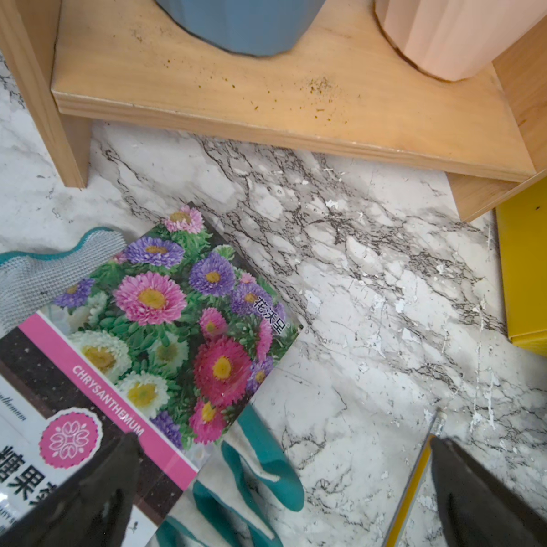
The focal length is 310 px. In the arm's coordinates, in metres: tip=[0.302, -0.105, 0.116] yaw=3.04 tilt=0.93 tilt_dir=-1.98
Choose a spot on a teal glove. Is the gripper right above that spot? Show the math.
Teal glove: at (267, 455)
Going straight down, the gripper lands at: (225, 437)
Gap right in the picture ≈ 0.025 m
Gap up in the picture ≈ -0.010 m
Picture right, in the arm's axes = (cos(yaw), sin(yaw)) = (cos(3.04), sin(3.04)) = (-0.995, 0.101)
Picture up, in the arm's axes = (-sin(yaw), cos(yaw)) = (-0.101, -0.995)
Move = gap right · picture right + gap up · picture up = 0.025 · (-0.995, 0.101) + (-0.010) · (-0.101, -0.995) = (-0.024, 0.012) m
Goal = tip + move = (0.302, -0.105) + (-0.024, 0.012) = (0.278, -0.093) m
Distance to move = √((-0.024)² + 0.012²) = 0.027 m
Lined up (within 0.02 m)? 0.027 ≥ 0.02, so no
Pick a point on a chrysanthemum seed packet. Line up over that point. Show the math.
Chrysanthemum seed packet: at (105, 359)
Going straight down, the gripper lands at: (225, 437)
Gap right in the picture ≈ -0.065 m
Gap up in the picture ≈ 0.035 m
Picture right, in the arm's axes = (cos(yaw), sin(yaw)) = (cos(3.04), sin(3.04)) = (-0.995, 0.101)
Picture up, in the arm's axes = (-sin(yaw), cos(yaw)) = (-0.101, -0.995)
Move = gap right · picture right + gap up · picture up = -0.065 · (-0.995, 0.101) + 0.035 · (-0.101, -0.995) = (0.061, -0.041) m
Goal = tip + move = (0.302, -0.105) + (0.061, -0.041) = (0.363, -0.146) m
Distance to move = √(0.061² + (-0.041)²) = 0.073 m
Already lined up (within 0.02 m)? 0.073 ≥ 0.02, so no
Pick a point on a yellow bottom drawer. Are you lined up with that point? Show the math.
Yellow bottom drawer: at (546, 274)
Going straight down, the gripper lands at: (225, 437)
Gap right in the picture ≈ 0.263 m
Gap up in the picture ≈ 0.114 m
Picture right, in the arm's axes = (cos(yaw), sin(yaw)) = (cos(3.04), sin(3.04)) = (-0.995, 0.101)
Picture up, in the arm's axes = (-sin(yaw), cos(yaw)) = (-0.101, -0.995)
Move = gap right · picture right + gap up · picture up = 0.263 · (-0.995, 0.101) + 0.114 · (-0.101, -0.995) = (-0.273, -0.087) m
Goal = tip + move = (0.302, -0.105) + (-0.273, -0.087) = (0.029, -0.192) m
Distance to move = √((-0.273)² + (-0.087)²) = 0.287 m
Lined up (within 0.02 m)? 0.287 ≥ 0.02, so no
